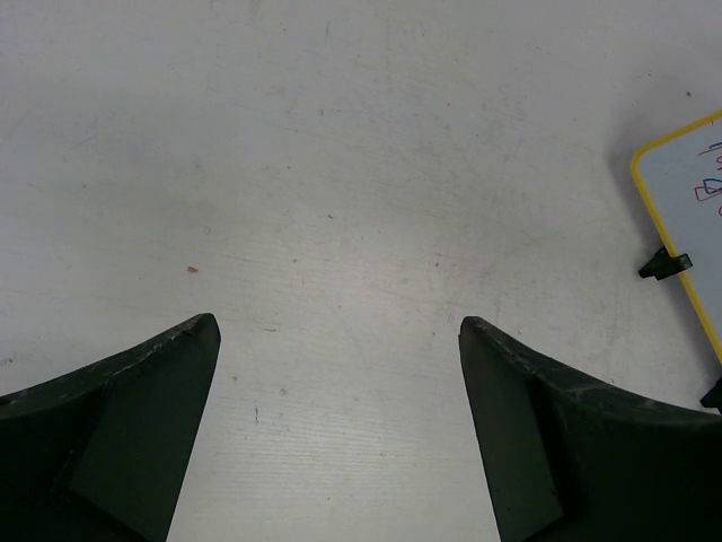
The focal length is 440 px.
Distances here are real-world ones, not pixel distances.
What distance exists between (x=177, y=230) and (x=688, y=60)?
0.548 meters

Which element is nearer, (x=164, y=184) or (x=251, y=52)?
(x=164, y=184)

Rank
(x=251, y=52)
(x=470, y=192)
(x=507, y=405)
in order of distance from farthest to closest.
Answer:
(x=470, y=192)
(x=251, y=52)
(x=507, y=405)

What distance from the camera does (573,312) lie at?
395mm

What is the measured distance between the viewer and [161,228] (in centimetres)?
29.8

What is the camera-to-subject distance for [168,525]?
11.5 centimetres

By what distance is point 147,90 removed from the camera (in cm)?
30.2

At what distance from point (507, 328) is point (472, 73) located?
0.222 metres

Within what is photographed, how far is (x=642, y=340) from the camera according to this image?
1.368 feet

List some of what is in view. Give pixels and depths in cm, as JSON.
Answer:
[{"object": "whiteboard", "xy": [689, 186], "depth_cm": 38.8}]

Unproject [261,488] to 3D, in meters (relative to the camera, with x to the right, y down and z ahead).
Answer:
(-0.063, 0.147, 0.303)

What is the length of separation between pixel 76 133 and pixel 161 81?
6.7 centimetres

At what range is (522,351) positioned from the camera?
107mm

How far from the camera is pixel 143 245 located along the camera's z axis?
0.293 m

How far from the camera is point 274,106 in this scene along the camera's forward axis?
32.8 cm

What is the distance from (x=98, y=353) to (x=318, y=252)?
6.30 inches

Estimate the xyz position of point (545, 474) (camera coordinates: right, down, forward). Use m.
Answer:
(0.036, 0.037, 0.082)

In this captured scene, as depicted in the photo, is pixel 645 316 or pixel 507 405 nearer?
pixel 507 405
